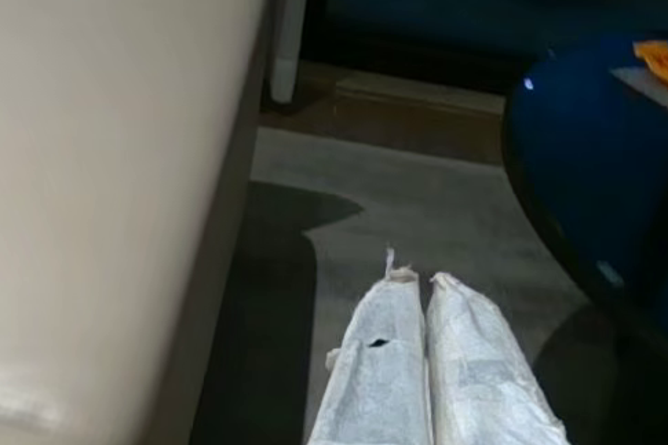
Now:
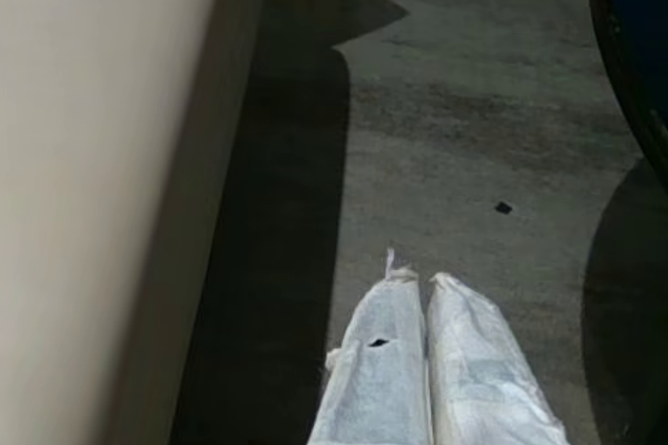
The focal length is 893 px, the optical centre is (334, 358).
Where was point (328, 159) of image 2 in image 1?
[299, 317]
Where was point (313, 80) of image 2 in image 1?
[285, 258]
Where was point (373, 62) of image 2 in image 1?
[336, 245]
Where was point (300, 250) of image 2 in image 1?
[276, 387]
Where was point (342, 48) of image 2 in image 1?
[309, 234]
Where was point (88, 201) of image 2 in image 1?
[145, 253]
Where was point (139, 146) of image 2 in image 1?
[179, 225]
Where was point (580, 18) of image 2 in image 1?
[507, 215]
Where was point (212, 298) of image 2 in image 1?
[201, 423]
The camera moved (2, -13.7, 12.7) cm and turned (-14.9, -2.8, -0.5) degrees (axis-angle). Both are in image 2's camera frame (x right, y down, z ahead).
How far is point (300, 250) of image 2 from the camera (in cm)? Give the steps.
Match in image 1: (276, 387)
Lens distortion: small
With the camera's turn undone = (276, 387) rotated by (14.9, 2.8, 0.5) degrees = (320, 151)
Parallax in y = 151 - 250 = -99 px
Pixels from centre = 151 - 358 = -207 px
Depth = (focal length · move down - pixels from centre · move ahead) / parallax = (893 · (-13.7) - (-207) · 12.7) / (-99) = (-12234.1 - (-2628.9)) / (-99) = -9605.2 / (-99) = 97.0 cm
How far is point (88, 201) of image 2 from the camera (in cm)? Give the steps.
Match in image 1: (145, 253)
Lens distortion: small
With the camera's turn undone = (145, 253) rotated by (14.9, 2.8, 0.5) degrees = (181, 5)
Parallax in y = 5 - 201 = -196 px
Pixels from centre = 5 - 358 = -353 px
Depth = (focal length · move down - pixels from centre · move ahead) / parallax = (893 · (-13.7) - (-353) · 12.7) / (-196) = (-12234.1 - (-4483.1)) / (-196) = -7751 / (-196) = 39.5 cm
